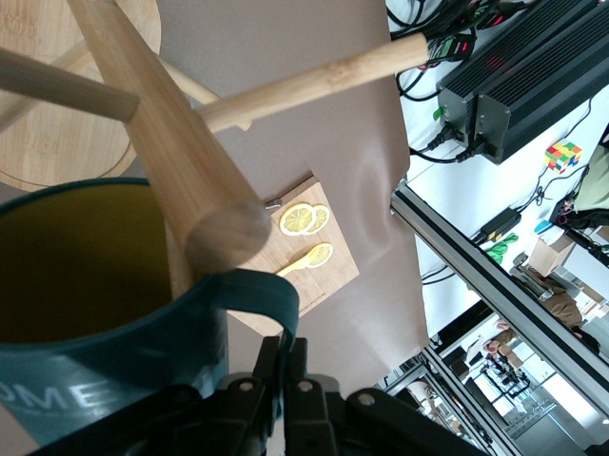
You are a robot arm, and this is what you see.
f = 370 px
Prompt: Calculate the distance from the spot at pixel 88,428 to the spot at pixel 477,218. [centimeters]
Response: 106.1

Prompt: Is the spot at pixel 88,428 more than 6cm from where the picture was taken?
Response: yes

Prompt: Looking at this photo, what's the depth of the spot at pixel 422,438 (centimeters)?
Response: 9.3

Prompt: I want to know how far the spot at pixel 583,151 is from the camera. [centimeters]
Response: 110.7

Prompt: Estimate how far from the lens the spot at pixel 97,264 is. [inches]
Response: 6.0

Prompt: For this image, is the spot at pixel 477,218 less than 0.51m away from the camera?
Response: no

